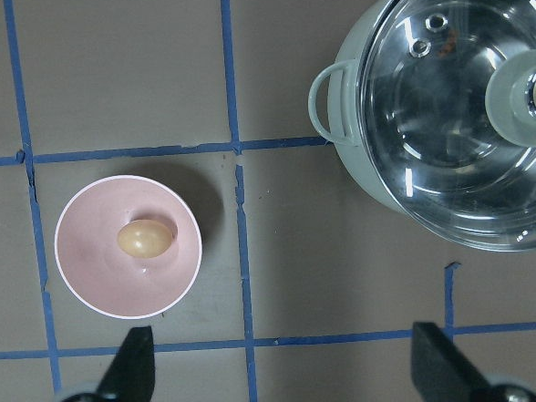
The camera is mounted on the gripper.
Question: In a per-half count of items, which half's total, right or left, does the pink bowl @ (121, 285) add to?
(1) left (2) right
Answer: (1)

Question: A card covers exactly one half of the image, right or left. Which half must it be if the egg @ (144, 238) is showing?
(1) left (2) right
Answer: (2)

